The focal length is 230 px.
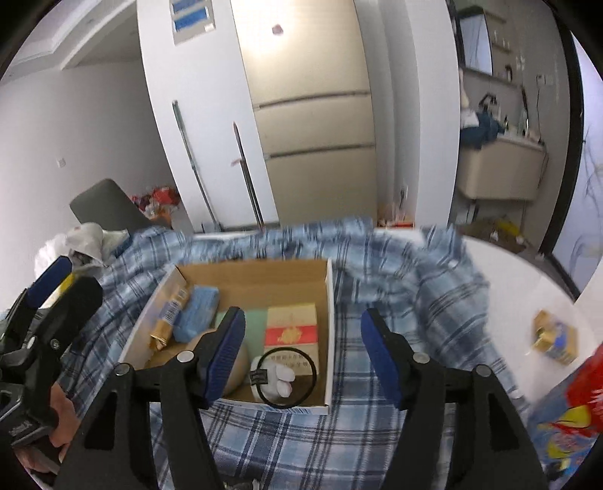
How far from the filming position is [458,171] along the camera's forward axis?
1.08m

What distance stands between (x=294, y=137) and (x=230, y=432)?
1034 mm

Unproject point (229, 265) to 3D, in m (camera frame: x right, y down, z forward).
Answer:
(-0.099, 0.019, 0.314)

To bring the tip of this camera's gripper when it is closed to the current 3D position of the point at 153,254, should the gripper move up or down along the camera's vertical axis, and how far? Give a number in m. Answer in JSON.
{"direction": "up", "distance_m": 0.031}

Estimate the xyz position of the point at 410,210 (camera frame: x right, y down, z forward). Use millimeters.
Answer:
(671, -255, 1295)

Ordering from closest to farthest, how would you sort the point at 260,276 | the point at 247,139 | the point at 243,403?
1. the point at 243,403
2. the point at 260,276
3. the point at 247,139

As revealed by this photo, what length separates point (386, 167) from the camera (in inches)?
58.02

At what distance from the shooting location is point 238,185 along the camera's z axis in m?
1.64

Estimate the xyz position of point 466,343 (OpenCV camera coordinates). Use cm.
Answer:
(15.6, 8.6, 16.4)

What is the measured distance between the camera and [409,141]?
109.1 centimetres

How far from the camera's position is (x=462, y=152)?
984 millimetres

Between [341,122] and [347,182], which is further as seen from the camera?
[347,182]

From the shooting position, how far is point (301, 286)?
0.31 meters

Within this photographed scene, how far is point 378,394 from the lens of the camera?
184mm

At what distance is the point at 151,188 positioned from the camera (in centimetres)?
270.8

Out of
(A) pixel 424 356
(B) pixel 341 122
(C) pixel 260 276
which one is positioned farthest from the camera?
(B) pixel 341 122

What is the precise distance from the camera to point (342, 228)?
0.41m

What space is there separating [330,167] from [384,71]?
0.84m

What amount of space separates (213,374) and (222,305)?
24.6 cm

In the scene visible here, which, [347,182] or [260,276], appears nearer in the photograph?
[260,276]

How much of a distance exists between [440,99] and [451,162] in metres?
0.35

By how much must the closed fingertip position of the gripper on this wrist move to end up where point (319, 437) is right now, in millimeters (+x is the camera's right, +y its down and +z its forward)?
(16, 130, 29)

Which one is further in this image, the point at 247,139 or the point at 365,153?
the point at 247,139

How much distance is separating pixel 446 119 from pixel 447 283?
42.70 inches

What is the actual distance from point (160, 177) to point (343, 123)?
3030mm

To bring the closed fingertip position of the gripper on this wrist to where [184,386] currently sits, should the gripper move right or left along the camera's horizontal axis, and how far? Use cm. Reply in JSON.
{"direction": "left", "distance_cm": 3.8}

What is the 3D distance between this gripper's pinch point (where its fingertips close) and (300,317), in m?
0.12
